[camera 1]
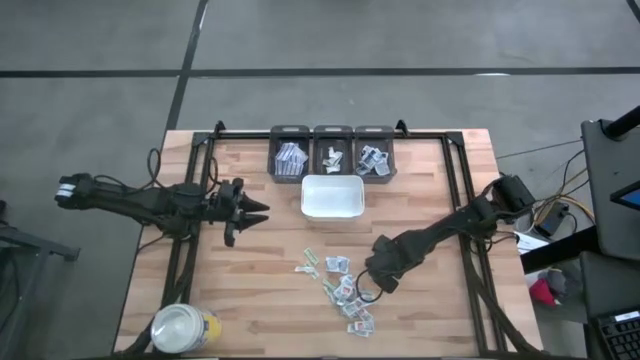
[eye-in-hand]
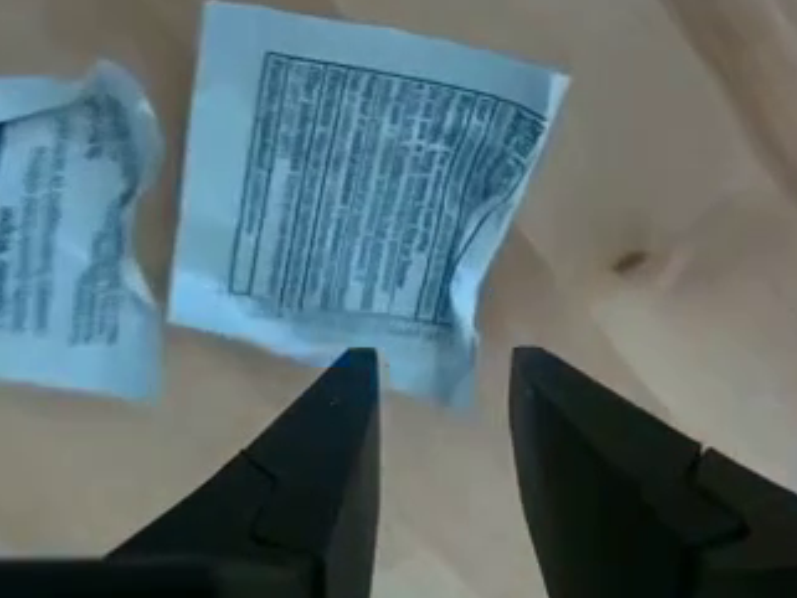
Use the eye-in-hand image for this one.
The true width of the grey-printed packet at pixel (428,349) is 4.4 cm.
